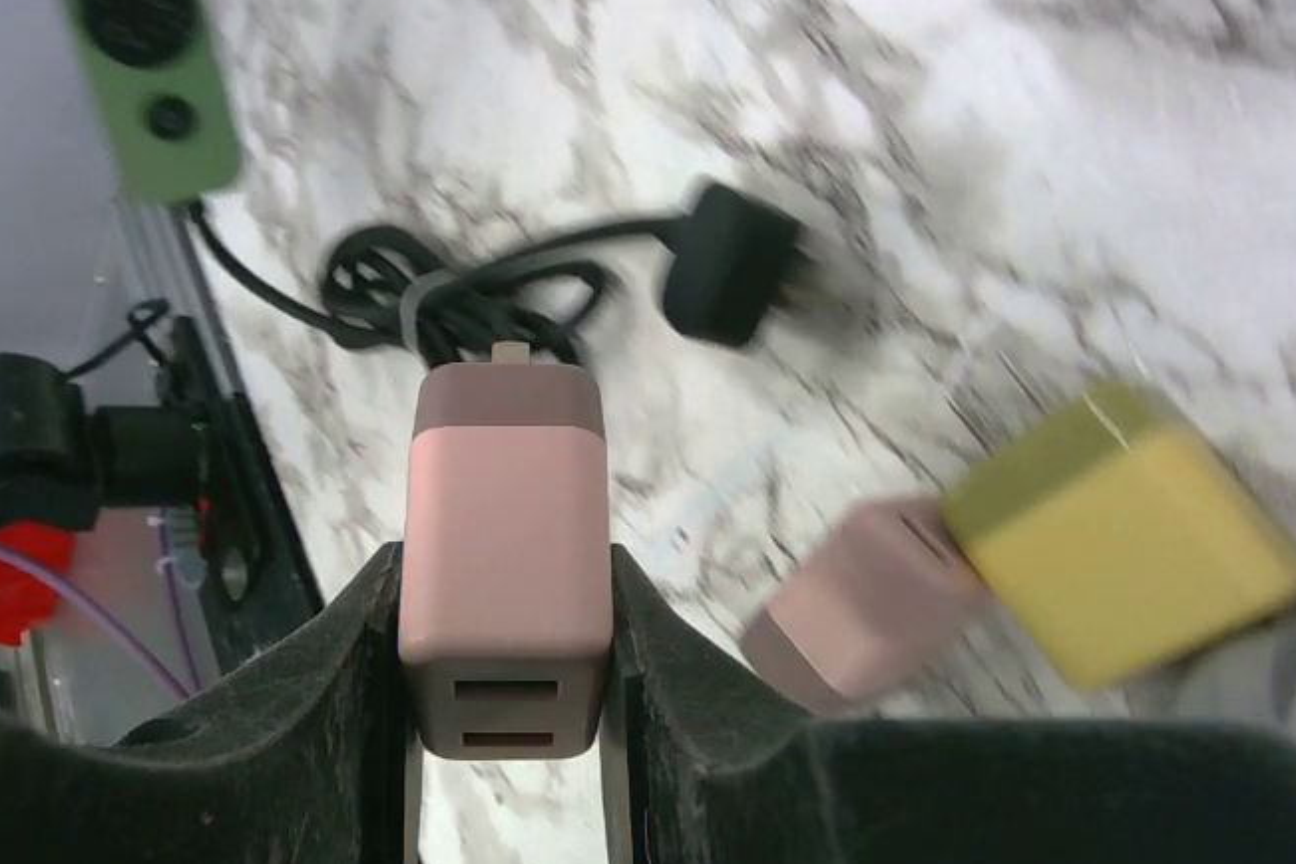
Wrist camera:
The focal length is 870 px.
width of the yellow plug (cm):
4.1
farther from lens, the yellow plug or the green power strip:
green power strip
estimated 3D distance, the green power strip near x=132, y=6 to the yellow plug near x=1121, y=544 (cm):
31.2
